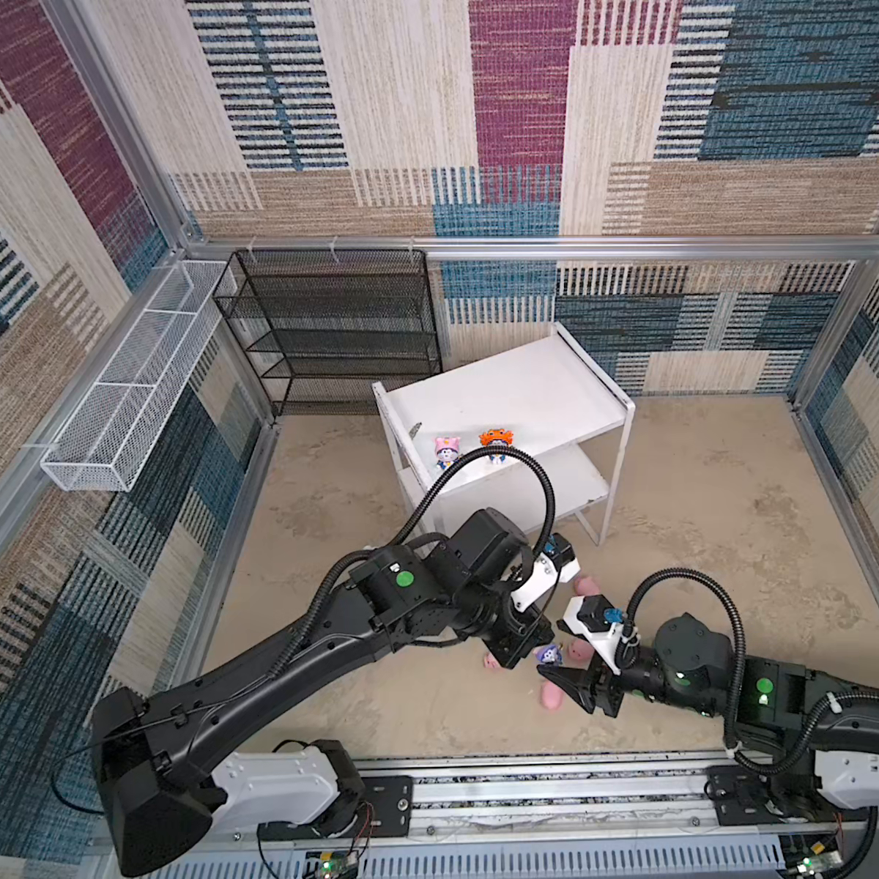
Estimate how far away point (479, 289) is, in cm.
106.2
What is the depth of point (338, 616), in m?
0.469
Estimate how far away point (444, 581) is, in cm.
53.6
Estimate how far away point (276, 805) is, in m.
0.563
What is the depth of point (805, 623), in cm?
90.8
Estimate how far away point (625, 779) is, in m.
0.785
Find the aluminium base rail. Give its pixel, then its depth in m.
(499, 820), 0.741 m
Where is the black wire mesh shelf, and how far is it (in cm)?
(321, 329), 112.0 cm
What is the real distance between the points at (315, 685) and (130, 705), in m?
0.130
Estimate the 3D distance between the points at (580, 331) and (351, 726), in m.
0.820
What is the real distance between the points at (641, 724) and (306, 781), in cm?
46.7
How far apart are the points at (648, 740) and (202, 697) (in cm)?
61.8
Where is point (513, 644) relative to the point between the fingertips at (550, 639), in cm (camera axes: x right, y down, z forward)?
-4.5, -2.5, -9.2
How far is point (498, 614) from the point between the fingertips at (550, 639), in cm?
13.3
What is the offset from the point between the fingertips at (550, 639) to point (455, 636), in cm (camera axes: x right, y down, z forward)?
-10.9, -3.2, -8.8
